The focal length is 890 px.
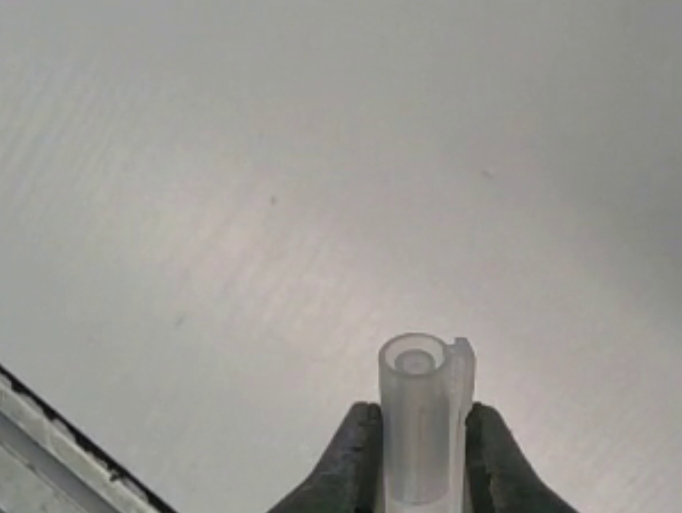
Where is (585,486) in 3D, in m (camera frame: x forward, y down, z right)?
(0.232, 0.062, 0.066)

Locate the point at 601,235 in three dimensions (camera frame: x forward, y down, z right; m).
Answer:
(0.223, -0.005, 0.067)

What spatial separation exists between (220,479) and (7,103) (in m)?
0.130

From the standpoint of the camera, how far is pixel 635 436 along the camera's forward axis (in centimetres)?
22.6

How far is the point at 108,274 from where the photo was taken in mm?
277

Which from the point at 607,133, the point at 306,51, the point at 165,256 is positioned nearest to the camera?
the point at 607,133

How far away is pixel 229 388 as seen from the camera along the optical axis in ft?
0.876

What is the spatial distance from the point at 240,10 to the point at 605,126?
0.341 feet

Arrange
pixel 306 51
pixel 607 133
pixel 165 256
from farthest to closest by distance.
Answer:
pixel 165 256
pixel 306 51
pixel 607 133

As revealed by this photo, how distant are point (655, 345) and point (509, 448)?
0.386 ft

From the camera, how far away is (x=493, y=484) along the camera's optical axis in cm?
10.3

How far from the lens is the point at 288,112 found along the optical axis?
0.250 metres

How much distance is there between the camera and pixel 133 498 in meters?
0.283

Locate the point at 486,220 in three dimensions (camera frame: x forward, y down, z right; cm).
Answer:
(23.3, -0.9, 3.9)

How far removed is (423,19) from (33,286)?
0.146 metres

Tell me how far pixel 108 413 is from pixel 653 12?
196 millimetres

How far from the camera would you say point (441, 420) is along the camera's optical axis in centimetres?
14.0

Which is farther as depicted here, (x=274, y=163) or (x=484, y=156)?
(x=274, y=163)

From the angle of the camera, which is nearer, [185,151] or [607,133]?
[607,133]

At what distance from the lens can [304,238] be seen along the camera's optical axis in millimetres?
253

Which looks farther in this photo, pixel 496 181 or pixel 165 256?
pixel 165 256

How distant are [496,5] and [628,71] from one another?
3.7cm

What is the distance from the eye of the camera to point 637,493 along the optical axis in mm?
227
